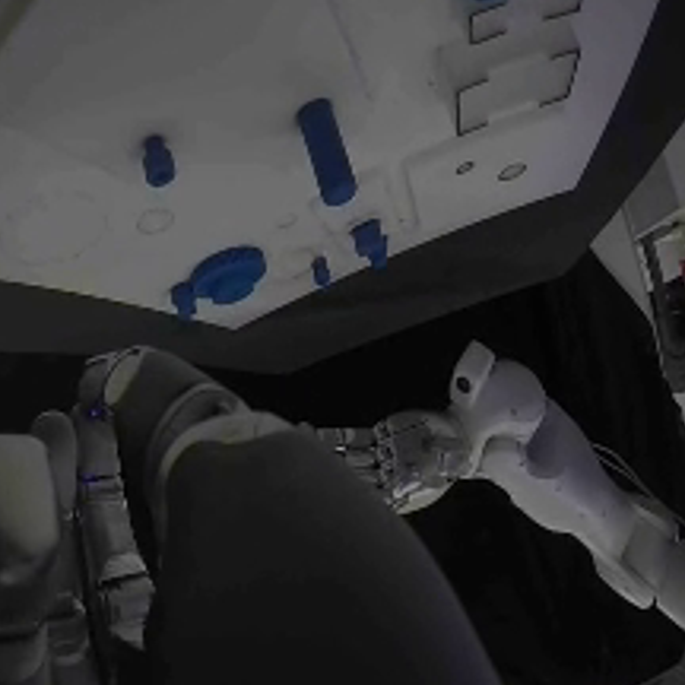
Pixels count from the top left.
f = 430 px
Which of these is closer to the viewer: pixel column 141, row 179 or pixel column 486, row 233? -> Pixel column 141, row 179.
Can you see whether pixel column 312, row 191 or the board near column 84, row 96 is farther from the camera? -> Pixel column 312, row 191.
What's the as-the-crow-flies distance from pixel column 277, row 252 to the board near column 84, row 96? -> 223 millimeters.
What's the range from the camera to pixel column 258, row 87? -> 163 millimeters.
